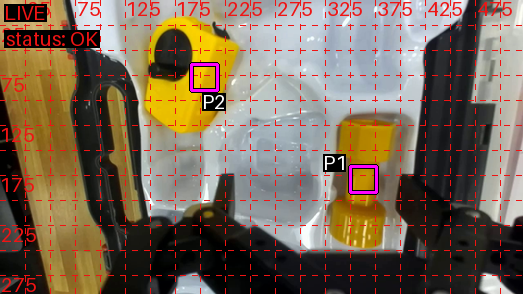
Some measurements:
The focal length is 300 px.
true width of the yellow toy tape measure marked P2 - 0.044 m.
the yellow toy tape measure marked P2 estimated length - 0.063 m.
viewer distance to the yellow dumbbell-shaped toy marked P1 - 0.150 m.
